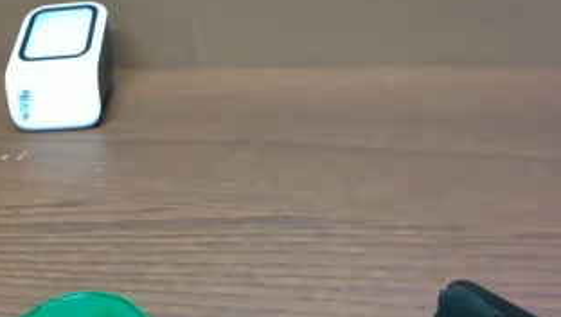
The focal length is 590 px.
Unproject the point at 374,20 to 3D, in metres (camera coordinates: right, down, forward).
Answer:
(0.091, -0.136, 0.594)

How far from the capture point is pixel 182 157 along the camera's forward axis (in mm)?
479

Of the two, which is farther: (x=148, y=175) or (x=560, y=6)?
(x=560, y=6)

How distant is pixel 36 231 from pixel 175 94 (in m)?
0.228

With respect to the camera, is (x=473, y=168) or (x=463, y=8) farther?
(x=463, y=8)

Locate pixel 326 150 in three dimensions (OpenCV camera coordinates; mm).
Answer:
(34, -7, 487)

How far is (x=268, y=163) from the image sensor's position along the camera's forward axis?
0.473 m

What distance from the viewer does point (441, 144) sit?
0.489 meters

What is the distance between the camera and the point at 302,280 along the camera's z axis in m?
0.365

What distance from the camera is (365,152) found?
484mm

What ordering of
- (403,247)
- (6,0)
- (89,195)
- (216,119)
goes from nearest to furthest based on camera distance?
(403,247)
(89,195)
(216,119)
(6,0)

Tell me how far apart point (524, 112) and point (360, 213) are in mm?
199

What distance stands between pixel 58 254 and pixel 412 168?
264 millimetres

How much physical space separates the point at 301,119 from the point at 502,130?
0.515 feet

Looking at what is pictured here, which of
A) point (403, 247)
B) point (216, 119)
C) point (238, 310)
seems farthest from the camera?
point (216, 119)

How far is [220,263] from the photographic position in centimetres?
37.4

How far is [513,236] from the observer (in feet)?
1.309

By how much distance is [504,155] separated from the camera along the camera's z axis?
18.72 inches

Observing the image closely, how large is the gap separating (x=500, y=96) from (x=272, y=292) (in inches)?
12.25

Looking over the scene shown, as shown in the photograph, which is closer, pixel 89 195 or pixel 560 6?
pixel 89 195

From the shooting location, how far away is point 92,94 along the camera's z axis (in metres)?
0.508

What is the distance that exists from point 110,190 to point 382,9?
0.320 meters

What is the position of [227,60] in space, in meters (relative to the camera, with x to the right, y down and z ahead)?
(-0.058, -0.106, 0.631)
